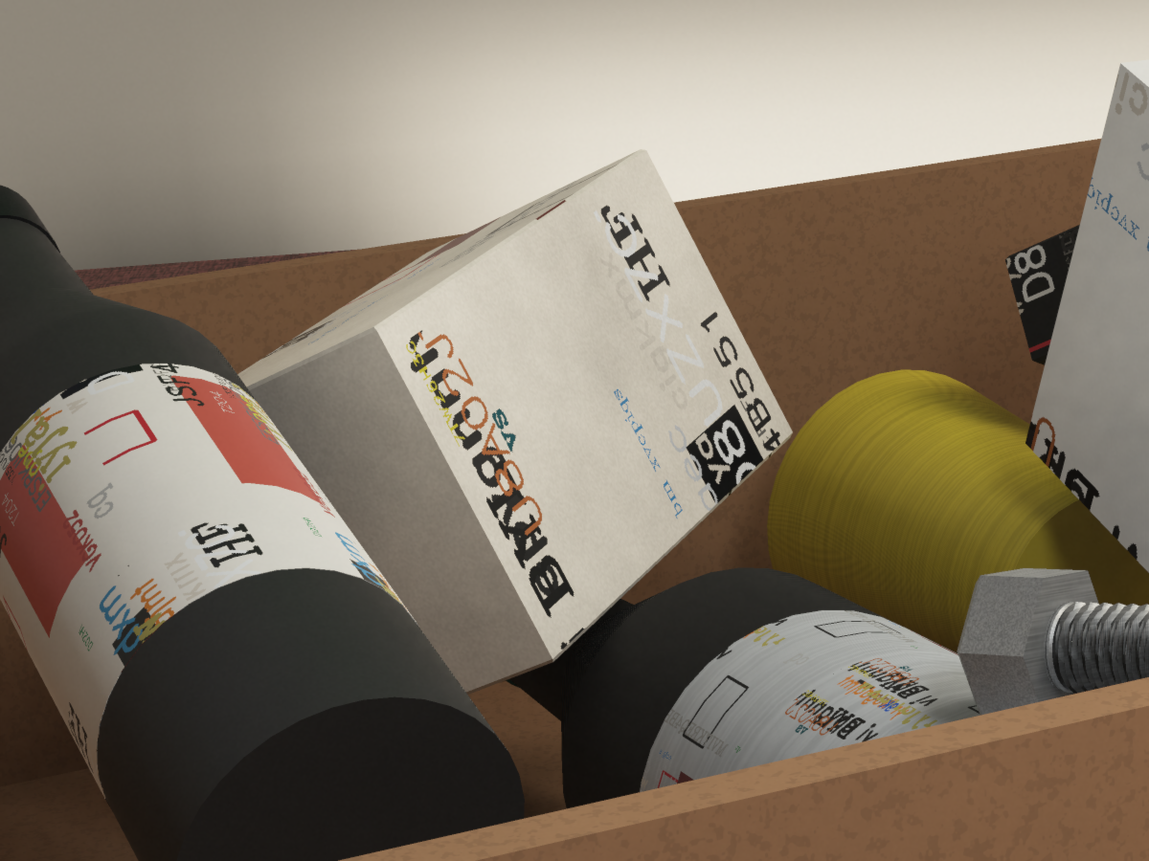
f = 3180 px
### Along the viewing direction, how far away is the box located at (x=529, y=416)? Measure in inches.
25.3 in

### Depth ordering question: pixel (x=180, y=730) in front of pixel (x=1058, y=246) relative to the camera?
yes

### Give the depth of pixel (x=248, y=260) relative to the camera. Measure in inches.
205.2 in

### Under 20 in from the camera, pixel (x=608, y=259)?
no

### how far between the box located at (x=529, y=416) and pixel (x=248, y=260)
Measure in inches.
181.3 in

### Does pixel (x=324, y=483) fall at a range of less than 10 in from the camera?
no

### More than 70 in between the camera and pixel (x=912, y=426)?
no

